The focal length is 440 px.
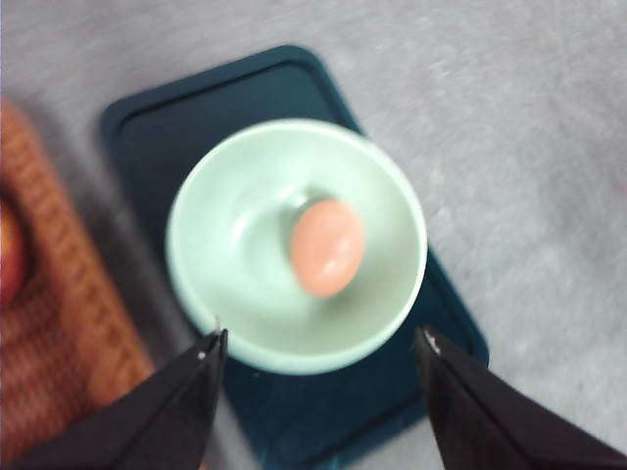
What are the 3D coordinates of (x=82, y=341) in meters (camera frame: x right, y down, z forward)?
(-0.115, 0.051, 0.212)

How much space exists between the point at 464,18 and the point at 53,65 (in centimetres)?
31.0

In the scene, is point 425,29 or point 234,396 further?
point 425,29

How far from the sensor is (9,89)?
11.18 inches

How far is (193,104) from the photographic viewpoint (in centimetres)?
30.2

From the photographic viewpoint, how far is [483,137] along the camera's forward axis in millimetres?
344

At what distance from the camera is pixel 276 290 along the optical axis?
28.2 cm

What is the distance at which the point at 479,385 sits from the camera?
0.093 m

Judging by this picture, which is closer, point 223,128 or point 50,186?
point 50,186

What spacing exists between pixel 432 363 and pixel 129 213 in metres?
0.229

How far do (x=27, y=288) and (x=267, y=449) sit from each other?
16.2 centimetres

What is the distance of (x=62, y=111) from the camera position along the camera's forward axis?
0.287 metres

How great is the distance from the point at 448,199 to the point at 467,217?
20 millimetres

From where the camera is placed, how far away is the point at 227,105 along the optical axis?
0.307m

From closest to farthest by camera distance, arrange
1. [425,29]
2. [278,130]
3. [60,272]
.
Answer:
[60,272] < [278,130] < [425,29]

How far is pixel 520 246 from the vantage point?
0.327 metres

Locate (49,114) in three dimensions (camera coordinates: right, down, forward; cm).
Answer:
(-17.6, -7.7, 28.5)

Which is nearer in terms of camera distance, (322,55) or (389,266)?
(389,266)

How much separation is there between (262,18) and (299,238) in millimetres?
173

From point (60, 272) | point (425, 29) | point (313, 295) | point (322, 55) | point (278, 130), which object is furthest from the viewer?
point (425, 29)

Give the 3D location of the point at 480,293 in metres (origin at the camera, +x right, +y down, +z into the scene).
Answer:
(0.108, 0.041, 0.312)

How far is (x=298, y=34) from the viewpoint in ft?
1.098

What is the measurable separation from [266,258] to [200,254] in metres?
0.053
